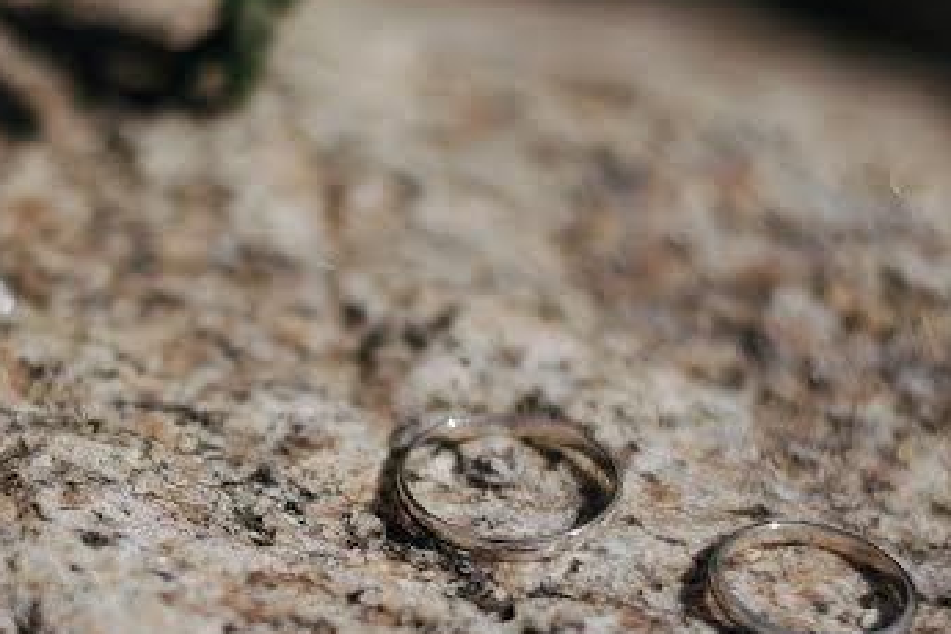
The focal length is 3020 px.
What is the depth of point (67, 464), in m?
0.283
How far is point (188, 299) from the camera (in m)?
0.313
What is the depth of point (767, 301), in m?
0.331
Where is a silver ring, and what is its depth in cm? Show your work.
Location: (530, 436)
Edge pixels: (387, 478), (624, 483)
Size in pixels = √((624 − 387)² + (483 − 478)²) = 237 px
True size ≈ 2.3 cm
Distance from the camera = focal length × true size ÷ size in pixels = 3020 × 2.3 ÷ 237 = 29.3 cm
